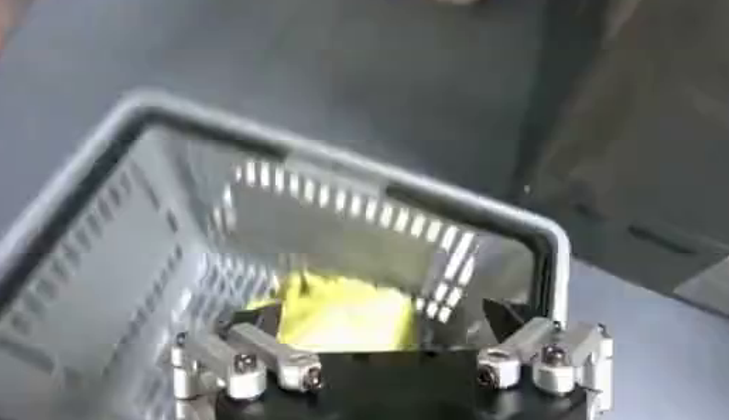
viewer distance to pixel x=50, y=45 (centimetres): 82
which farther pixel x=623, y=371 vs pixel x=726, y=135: pixel x=623, y=371
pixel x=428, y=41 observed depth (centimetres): 85
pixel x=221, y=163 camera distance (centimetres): 49
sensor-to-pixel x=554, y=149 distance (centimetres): 53
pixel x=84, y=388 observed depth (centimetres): 46
